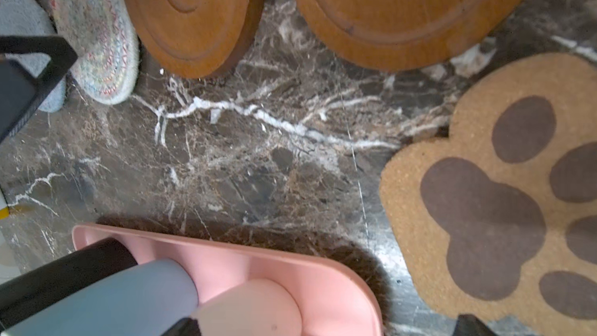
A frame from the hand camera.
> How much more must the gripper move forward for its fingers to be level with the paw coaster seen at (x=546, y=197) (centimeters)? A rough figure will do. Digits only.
3
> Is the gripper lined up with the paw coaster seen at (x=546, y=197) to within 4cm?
no
